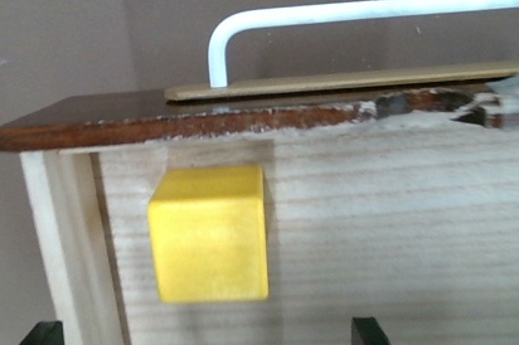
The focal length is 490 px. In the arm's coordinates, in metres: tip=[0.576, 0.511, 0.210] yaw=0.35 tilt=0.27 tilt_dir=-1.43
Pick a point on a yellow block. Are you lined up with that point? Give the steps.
Yellow block: at (205, 210)
Where the gripper would land: (219, 261)
Offset right in the image ≈ -0.005 m
Offset up in the image ≈ 0.022 m
Image right, in the arm's axes = (cos(yaw), sin(yaw)) = (cos(0.35), sin(0.35)) = (0.939, 0.343)
Image up, in the arm's axes = (-sin(yaw), cos(yaw)) = (-0.343, 0.939)
Move = offset right × image right + offset up × image up = -0.005 × (0.939, 0.343) + 0.022 × (-0.343, 0.939) = (-0.012, 0.019) m
Target = tip + move = (0.576, 0.511) + (-0.012, 0.019) = (0.564, 0.530) m
Length of the move = √((-0.012)² + 0.019²) = 0.022 m
Lined up (within 0.02 m)? 0.022 ≥ 0.02, so no
